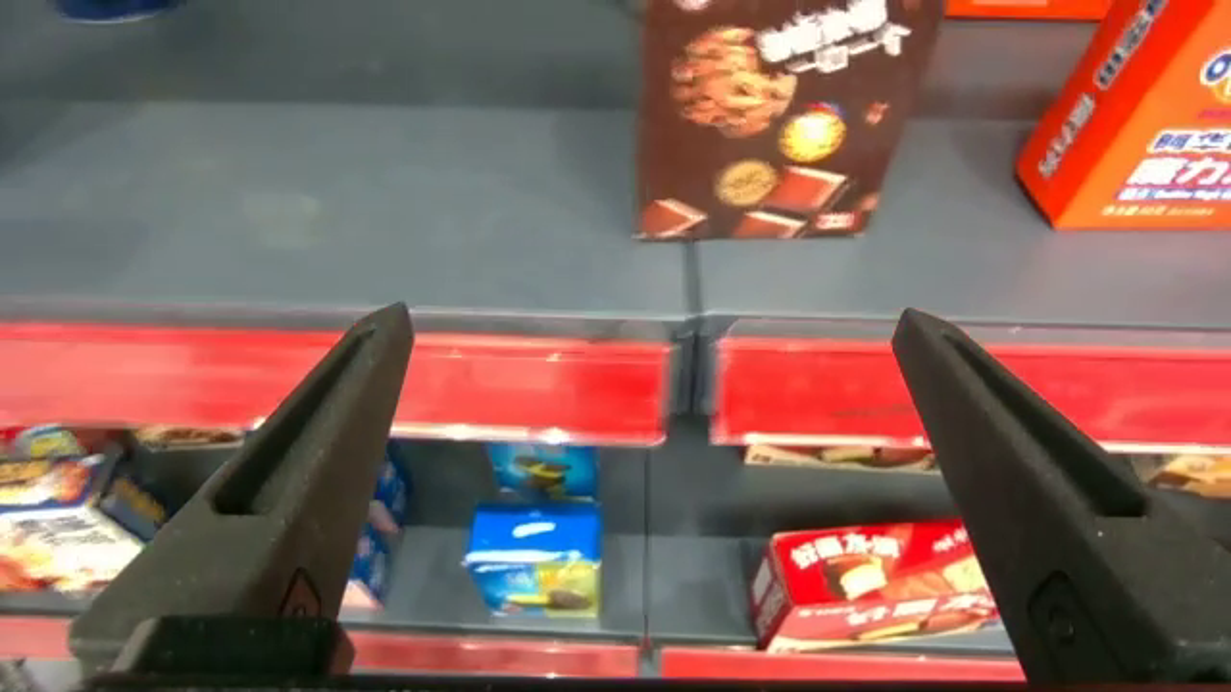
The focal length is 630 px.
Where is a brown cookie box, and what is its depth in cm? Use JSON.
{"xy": [789, 116], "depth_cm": 20.6}
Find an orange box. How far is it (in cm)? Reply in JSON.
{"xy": [1145, 116], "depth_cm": 21.0}
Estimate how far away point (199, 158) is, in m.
0.292
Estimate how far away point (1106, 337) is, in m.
0.213
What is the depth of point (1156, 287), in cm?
22.4
